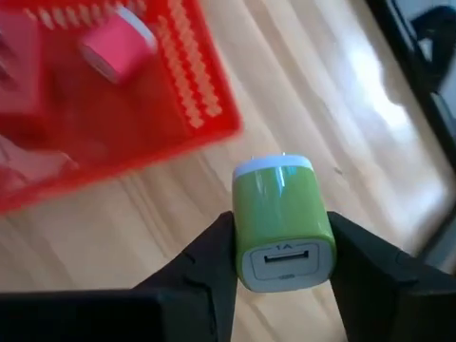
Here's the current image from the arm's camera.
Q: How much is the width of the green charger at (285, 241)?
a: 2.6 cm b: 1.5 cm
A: a: 2.6 cm
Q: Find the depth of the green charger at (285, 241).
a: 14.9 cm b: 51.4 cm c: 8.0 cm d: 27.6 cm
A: c: 8.0 cm
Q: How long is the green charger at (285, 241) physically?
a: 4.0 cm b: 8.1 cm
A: a: 4.0 cm
